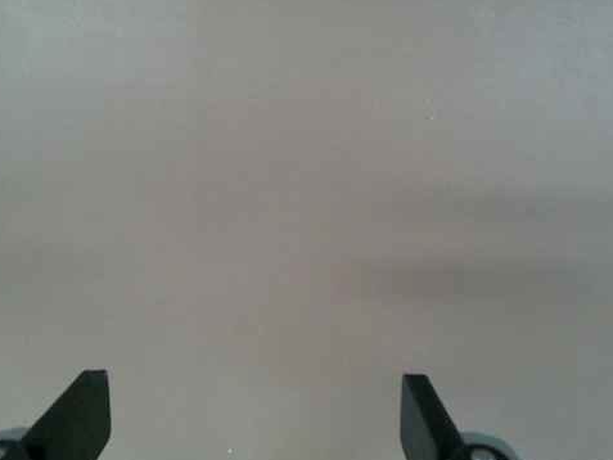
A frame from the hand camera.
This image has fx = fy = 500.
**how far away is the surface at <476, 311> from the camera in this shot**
approximately 60.0 cm

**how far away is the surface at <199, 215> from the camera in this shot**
approximately 55.8 cm

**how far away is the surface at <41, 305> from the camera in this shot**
approximately 58.4 cm

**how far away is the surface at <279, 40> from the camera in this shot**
approximately 50.8 cm

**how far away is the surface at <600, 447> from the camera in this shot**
approximately 65.6 cm

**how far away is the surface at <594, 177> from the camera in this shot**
approximately 55.9 cm

